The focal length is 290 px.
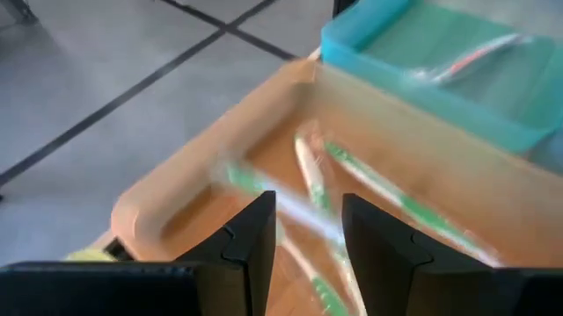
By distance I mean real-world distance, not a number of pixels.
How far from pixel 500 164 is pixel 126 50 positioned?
215.6 centimetres

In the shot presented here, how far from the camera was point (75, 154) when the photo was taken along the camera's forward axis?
1368 millimetres

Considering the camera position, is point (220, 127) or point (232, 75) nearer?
point (220, 127)

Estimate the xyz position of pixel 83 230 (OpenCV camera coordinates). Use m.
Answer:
(-0.811, 0.285, 1.142)

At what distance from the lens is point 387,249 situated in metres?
0.07

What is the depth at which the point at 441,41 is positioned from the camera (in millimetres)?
334

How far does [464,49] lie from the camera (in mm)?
321

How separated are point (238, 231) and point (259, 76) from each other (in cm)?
162.6

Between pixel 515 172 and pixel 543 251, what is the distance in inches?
2.56

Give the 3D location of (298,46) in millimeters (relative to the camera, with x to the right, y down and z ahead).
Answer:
(96, -713, 1769)

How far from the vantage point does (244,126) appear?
227mm

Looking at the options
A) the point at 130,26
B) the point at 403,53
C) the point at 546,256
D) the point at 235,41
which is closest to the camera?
the point at 546,256

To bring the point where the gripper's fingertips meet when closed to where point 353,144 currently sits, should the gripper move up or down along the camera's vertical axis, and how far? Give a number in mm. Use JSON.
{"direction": "up", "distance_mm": 33}

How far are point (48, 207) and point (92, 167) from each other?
235 mm

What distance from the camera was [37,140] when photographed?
1.43 meters

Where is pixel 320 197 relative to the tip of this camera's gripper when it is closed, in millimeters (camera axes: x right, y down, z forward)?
(18, 10, 108)

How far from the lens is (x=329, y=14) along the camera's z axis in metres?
1.96

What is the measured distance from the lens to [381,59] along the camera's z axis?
1.047 feet

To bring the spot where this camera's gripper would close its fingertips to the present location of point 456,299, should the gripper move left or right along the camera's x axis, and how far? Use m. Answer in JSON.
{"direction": "right", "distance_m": 0.019}

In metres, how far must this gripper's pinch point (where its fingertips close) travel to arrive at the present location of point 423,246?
0.05

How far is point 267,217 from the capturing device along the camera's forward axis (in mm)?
82

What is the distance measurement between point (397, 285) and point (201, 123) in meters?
1.46

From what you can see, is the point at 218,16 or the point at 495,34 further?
the point at 218,16

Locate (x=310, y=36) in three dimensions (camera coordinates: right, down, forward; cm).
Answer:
(17.7, -79.5, 181.8)

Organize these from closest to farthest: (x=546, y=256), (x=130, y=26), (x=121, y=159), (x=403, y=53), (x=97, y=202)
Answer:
(x=546, y=256)
(x=403, y=53)
(x=97, y=202)
(x=121, y=159)
(x=130, y=26)

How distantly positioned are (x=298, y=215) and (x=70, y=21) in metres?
2.70

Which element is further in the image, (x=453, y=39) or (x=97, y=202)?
(x=97, y=202)
